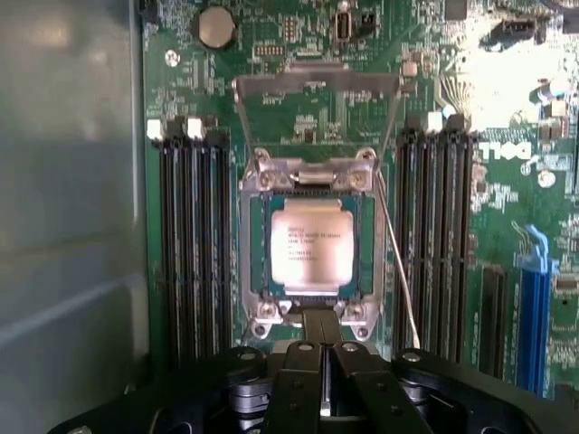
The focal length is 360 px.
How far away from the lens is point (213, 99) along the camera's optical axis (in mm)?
188

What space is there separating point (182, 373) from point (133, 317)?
113 mm

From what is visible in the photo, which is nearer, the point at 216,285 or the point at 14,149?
the point at 14,149

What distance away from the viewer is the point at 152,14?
18.3 cm

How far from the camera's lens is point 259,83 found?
0.427 feet

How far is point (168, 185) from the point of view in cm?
18.7

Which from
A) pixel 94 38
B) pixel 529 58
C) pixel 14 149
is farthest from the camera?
pixel 529 58

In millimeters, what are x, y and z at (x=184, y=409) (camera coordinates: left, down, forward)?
(25, 44, 83)

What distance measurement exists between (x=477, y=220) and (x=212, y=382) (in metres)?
0.157

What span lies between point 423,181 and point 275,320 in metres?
0.106

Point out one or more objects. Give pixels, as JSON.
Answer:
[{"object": "cpu cover", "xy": [317, 80]}, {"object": "thin wire locking lever", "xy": [401, 270]}]

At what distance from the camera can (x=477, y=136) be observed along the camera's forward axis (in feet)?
0.548

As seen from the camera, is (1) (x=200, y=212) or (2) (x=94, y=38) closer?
(2) (x=94, y=38)

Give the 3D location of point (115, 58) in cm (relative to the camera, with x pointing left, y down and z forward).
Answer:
(8.3, -7.8, 16.8)

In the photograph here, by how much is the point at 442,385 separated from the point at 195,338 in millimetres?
141

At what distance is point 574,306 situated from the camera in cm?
18.6

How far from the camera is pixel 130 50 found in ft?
0.594

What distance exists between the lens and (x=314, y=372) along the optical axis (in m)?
0.093
